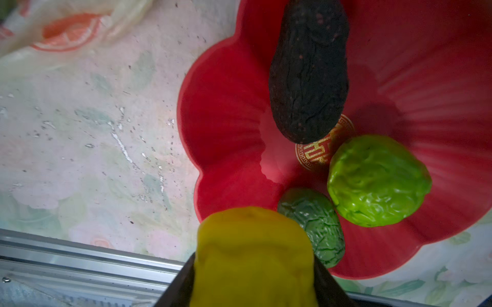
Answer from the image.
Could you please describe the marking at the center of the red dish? A gold emblem
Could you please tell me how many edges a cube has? Twelve edges
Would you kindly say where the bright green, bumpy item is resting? It is resting in the red dish.
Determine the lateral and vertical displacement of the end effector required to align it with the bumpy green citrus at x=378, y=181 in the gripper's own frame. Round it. 4 inches to the right and 1 inch up to line up with the bumpy green citrus at x=378, y=181.
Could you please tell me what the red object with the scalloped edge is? A plate or shallow bowl
